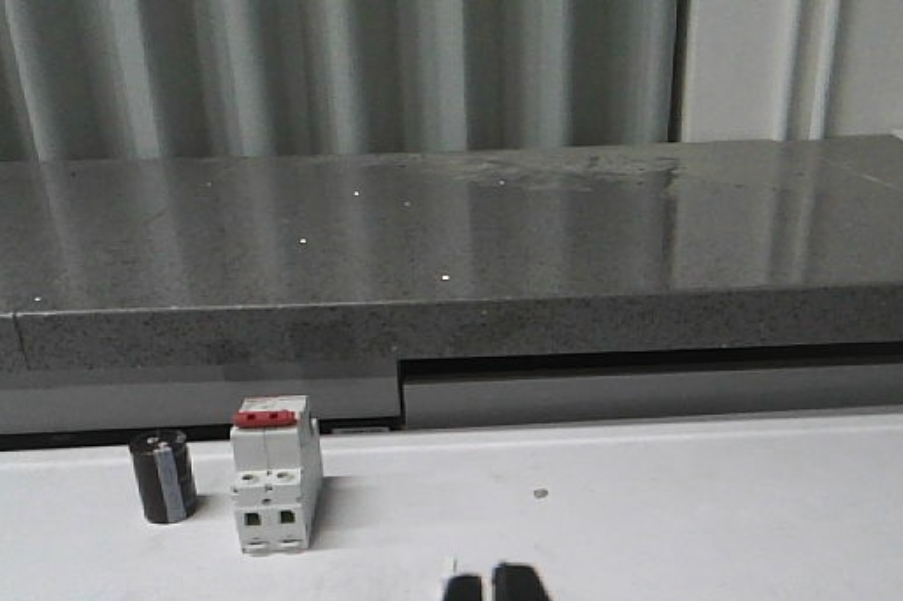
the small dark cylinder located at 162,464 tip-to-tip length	5.2 cm
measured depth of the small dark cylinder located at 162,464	47.5 cm
